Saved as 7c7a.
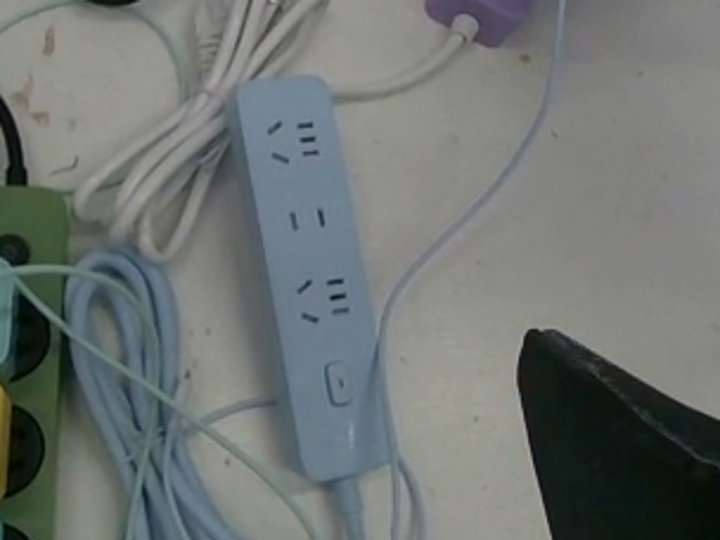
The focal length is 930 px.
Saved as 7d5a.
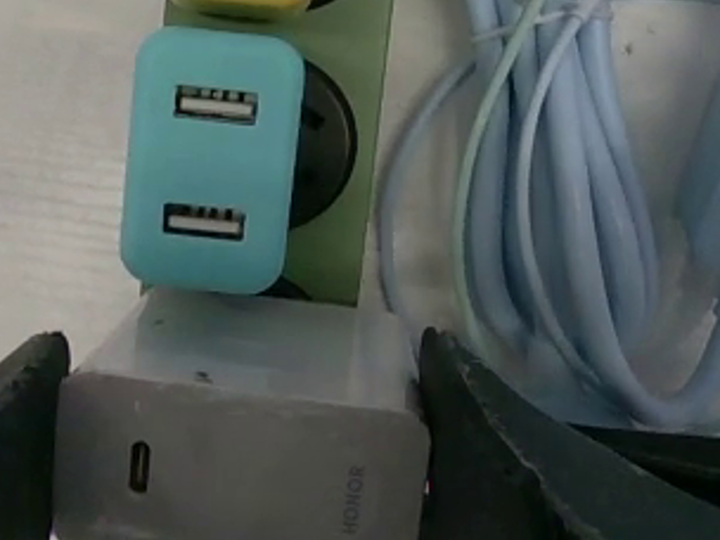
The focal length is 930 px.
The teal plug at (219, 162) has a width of 1.0 in.
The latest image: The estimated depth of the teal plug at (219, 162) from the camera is 5.5 in.
